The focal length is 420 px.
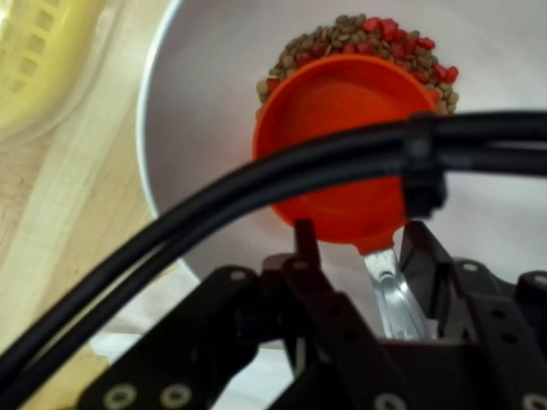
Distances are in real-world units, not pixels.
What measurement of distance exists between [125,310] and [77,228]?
0.190ft

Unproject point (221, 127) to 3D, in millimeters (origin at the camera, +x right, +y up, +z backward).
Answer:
(-22, 34, -183)

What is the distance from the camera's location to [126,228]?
237 millimetres

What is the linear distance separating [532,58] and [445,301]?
0.348ft

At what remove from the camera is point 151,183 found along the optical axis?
0.151 meters

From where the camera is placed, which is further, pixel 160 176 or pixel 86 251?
pixel 86 251

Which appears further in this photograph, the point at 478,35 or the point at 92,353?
the point at 92,353

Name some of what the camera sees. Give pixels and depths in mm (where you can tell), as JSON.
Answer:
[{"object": "red cup", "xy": [344, 94], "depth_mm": 183}, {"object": "white bowl", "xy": [526, 62], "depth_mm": 165}, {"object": "silver handle", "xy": [399, 302]}]

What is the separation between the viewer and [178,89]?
15.0cm

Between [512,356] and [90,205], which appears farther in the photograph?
[90,205]

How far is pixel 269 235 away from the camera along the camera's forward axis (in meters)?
0.205

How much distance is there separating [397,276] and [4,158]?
0.661 ft

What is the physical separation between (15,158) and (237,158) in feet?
0.385

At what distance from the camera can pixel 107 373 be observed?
0.276ft

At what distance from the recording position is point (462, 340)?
0.332ft

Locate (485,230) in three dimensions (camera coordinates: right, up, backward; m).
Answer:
(0.098, -0.012, -0.190)

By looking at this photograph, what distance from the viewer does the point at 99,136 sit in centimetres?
21.5

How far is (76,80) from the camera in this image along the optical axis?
0.658 ft
